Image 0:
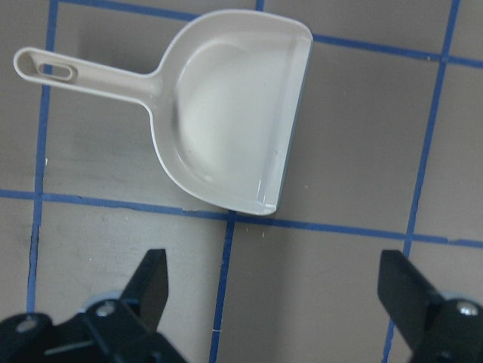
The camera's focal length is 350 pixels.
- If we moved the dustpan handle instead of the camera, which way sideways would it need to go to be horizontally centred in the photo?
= right
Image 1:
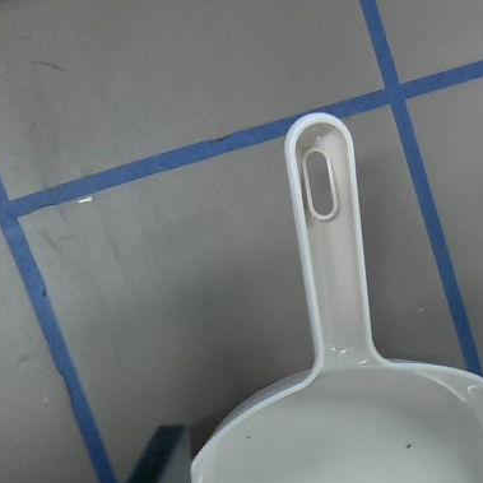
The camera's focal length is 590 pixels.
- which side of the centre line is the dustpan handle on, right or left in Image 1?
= right
